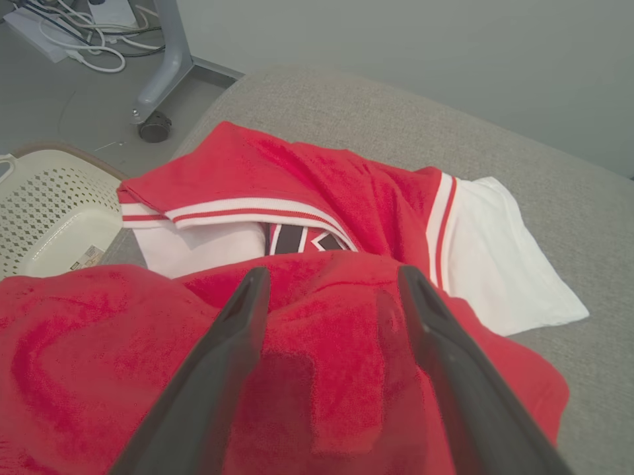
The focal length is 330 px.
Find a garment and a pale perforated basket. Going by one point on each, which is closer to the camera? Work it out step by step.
Garment: at (424, 218), depth ≈ 21.6 cm
Pale perforated basket: at (37, 228), depth ≈ 51.7 cm
Compare the depths: 21.6 < 51.7
Closer: garment
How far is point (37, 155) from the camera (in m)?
0.463
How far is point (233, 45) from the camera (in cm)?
61.2
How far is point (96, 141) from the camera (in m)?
0.644
